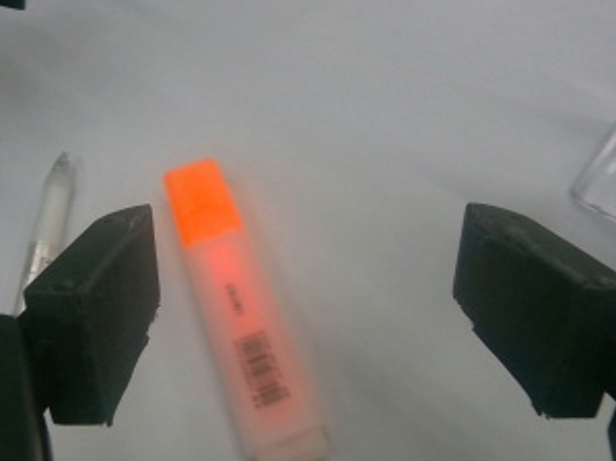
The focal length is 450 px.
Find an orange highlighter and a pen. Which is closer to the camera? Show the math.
Orange highlighter: at (277, 416), depth ≈ 13.0 cm
Pen: at (46, 241), depth ≈ 19.0 cm
Comparison: 13.0 < 19.0
Closer to the camera: orange highlighter
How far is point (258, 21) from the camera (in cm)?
27.0
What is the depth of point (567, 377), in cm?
7.4
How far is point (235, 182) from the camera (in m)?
0.200
